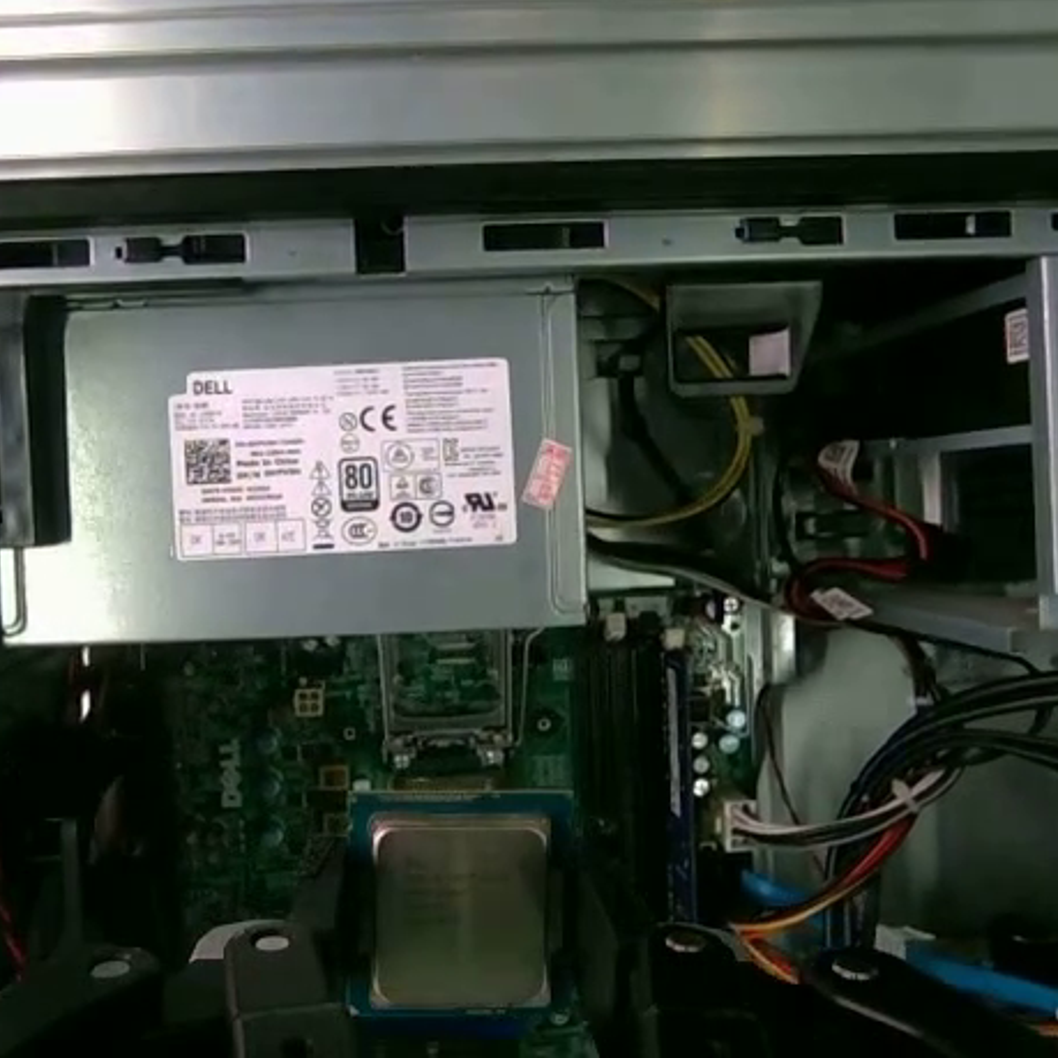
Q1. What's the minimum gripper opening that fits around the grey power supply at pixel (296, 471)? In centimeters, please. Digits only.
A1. 7.9

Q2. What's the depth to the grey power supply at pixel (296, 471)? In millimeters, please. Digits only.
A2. 208

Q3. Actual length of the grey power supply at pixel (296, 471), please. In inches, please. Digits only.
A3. 4.5

